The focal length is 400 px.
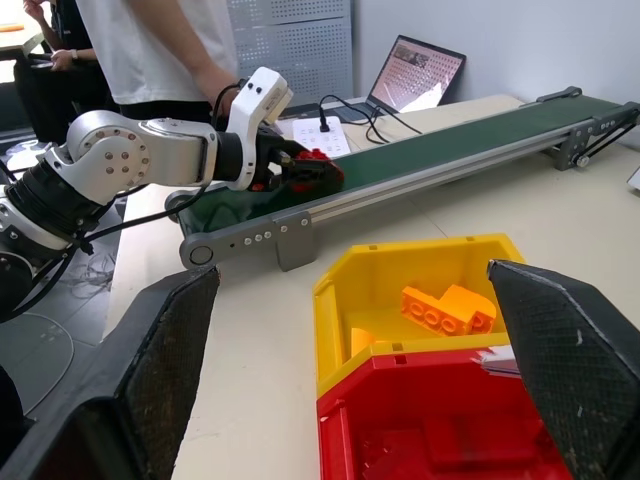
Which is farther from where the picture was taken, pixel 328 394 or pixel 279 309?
pixel 279 309

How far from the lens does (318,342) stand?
31.5 centimetres

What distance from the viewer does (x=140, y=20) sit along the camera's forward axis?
0.817 metres

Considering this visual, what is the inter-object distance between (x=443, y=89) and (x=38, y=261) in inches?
42.16

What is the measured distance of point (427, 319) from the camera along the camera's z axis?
0.343 meters

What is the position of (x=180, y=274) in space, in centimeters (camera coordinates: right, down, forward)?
(-3.0, 0.8, 8.7)

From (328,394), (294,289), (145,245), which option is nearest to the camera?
(328,394)

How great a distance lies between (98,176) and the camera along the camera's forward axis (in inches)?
12.22

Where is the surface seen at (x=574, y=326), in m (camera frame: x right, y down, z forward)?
(0.047, 0.016, 0.070)

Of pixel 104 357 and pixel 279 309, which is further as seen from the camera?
pixel 279 309

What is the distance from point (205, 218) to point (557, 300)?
14.68 inches

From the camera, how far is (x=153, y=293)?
0.077 metres

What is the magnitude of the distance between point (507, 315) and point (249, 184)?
33.9 centimetres

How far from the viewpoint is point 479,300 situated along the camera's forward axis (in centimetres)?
33.4

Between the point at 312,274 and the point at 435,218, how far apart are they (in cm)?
18.0

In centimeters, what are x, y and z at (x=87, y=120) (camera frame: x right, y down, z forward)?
(-18.0, -9.5, 30.9)

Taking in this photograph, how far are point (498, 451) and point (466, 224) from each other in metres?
0.287

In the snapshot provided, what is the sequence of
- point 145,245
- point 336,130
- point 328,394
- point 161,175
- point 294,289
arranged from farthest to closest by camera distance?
point 336,130
point 145,245
point 294,289
point 161,175
point 328,394

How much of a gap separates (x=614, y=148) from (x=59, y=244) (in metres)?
0.762

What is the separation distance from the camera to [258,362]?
13.54 inches

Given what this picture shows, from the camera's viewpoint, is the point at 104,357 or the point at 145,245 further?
the point at 145,245

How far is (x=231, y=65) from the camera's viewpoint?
0.910 m

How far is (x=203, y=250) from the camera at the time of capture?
37.8 cm
